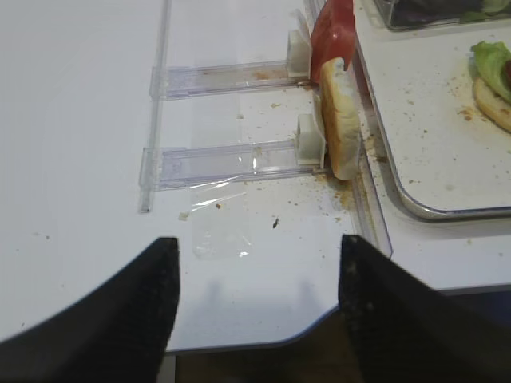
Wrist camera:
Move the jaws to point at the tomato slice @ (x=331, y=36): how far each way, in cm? Roughly 6.4 centimetres to the right and 5.7 centimetres up.
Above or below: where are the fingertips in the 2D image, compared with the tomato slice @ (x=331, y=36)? The fingertips appear below the tomato slice @ (x=331, y=36) in the 2D image.
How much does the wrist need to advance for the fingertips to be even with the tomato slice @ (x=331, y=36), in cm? Approximately 24.2 centimetres.
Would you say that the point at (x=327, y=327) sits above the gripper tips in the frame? No.
